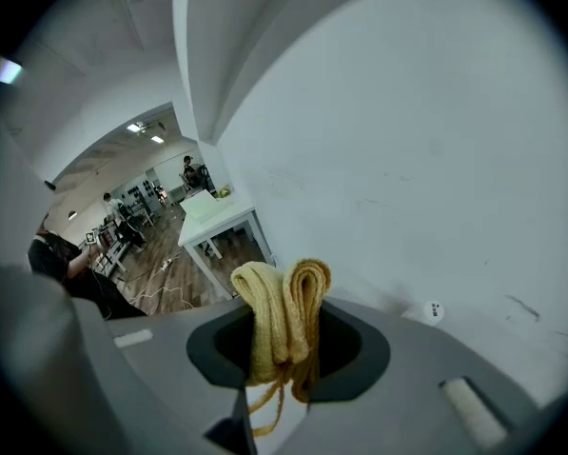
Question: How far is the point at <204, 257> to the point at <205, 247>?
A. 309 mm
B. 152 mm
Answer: B

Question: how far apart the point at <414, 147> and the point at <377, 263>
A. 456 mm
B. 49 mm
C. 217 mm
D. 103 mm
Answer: C

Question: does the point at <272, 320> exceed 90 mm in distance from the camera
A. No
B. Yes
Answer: A

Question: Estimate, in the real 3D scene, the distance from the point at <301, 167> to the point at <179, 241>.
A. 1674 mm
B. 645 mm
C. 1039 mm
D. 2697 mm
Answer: C

